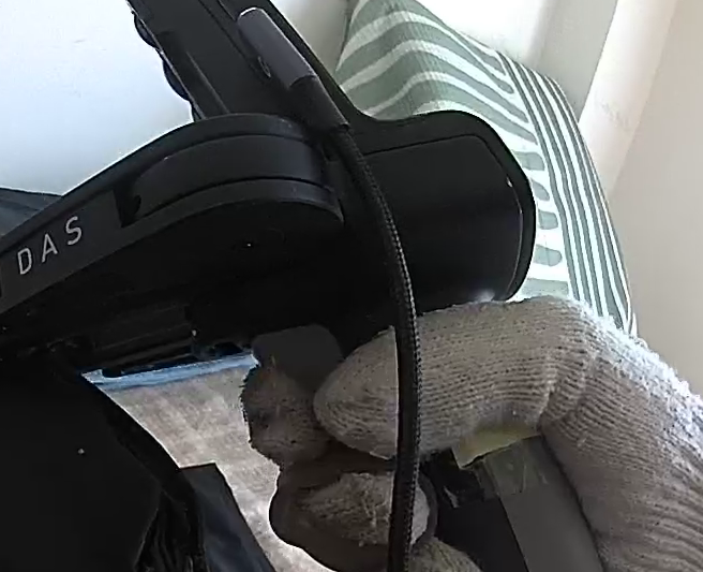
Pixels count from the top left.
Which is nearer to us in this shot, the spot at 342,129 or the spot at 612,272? The closer one is the spot at 342,129.
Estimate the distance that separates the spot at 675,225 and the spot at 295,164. roughly 147.7 centimeters
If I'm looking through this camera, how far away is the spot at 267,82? Somewhere near 13.9 centimeters.
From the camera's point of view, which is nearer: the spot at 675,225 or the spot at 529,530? The spot at 529,530 is nearer.
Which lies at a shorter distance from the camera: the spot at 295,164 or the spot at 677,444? The spot at 295,164 sits closer.
